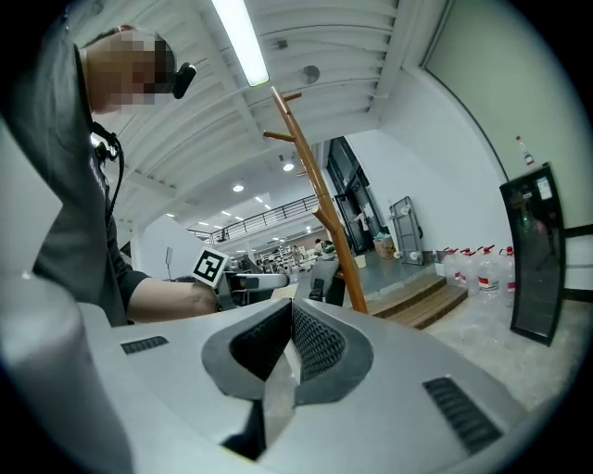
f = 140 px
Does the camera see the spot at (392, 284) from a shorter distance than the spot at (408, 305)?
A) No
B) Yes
A
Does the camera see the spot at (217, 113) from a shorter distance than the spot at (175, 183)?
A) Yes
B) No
A
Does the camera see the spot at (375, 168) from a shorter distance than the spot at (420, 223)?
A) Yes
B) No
B
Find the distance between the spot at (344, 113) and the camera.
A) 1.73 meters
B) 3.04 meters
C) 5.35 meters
A
